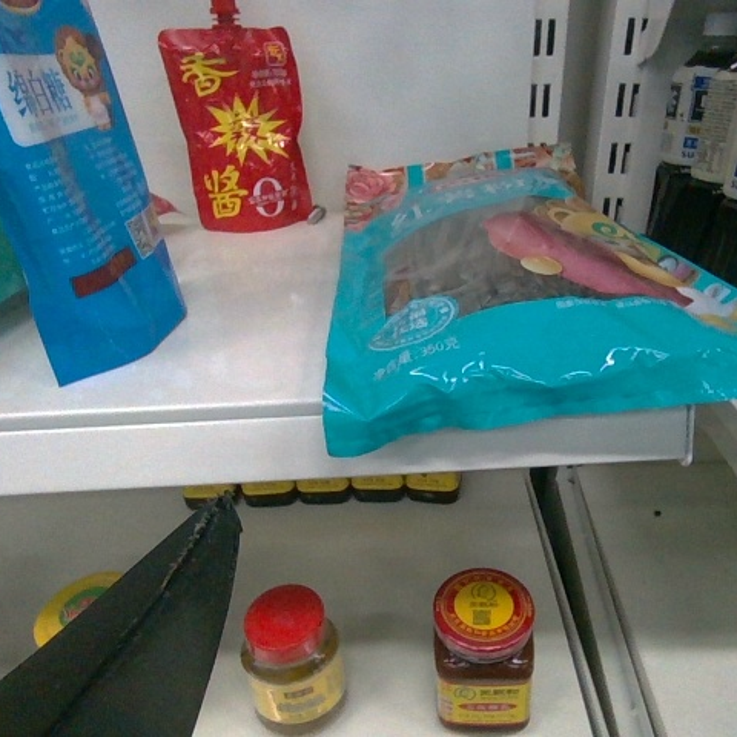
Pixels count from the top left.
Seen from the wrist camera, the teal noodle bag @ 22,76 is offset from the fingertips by 18 cm to the left.
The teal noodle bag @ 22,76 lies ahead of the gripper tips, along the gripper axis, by 21 cm.
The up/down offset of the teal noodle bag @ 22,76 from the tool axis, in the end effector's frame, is 5 cm up.
